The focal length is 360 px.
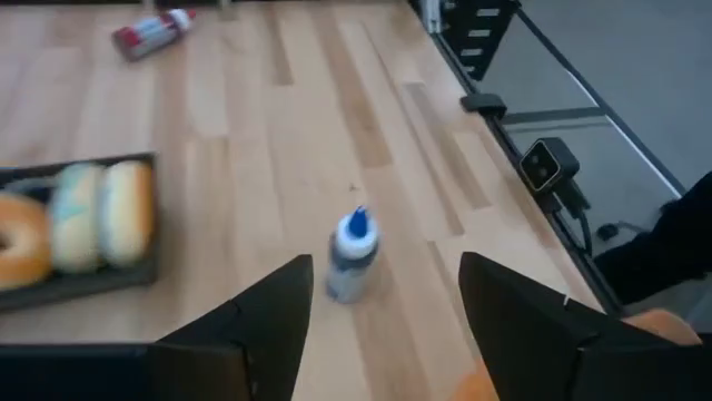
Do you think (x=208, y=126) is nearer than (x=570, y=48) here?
Yes

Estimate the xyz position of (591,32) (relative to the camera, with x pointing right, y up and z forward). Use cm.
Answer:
(171.0, 125.2, 261.3)

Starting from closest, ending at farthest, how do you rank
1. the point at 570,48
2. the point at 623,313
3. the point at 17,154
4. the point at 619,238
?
the point at 623,313 < the point at 17,154 < the point at 619,238 < the point at 570,48

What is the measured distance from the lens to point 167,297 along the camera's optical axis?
0.30 metres

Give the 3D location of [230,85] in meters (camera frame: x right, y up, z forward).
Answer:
(-0.167, 0.156, 0.472)

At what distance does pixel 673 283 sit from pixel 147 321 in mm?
1084

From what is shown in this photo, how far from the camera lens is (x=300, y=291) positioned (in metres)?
0.09

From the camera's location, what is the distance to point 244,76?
1.592ft

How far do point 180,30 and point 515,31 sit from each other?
8.383ft

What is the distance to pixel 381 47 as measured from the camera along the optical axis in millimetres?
563

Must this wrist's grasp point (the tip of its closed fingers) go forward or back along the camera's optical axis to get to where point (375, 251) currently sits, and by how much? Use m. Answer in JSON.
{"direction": "forward", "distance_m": 0.146}

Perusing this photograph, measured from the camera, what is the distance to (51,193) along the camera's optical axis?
0.31 metres

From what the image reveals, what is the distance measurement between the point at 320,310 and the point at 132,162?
206mm

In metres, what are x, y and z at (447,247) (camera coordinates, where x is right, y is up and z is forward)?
(0.090, -0.044, 0.362)

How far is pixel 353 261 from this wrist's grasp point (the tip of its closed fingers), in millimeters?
144

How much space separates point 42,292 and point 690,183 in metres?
2.41

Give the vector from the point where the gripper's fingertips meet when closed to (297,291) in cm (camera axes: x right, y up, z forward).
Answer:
(-2.4, -0.2, -2.4)

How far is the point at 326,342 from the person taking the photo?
0.978 feet

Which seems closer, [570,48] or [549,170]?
[549,170]

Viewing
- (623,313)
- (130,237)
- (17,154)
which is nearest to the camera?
(130,237)

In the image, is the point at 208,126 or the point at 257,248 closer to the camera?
the point at 257,248

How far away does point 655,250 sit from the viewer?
839mm

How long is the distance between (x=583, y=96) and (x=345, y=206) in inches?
89.15

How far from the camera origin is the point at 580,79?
2206mm

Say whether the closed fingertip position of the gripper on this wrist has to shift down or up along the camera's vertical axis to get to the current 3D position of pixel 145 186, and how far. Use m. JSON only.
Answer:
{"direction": "up", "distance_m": 0.033}

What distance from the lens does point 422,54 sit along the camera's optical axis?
1.851 ft

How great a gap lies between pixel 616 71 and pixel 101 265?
2936 millimetres
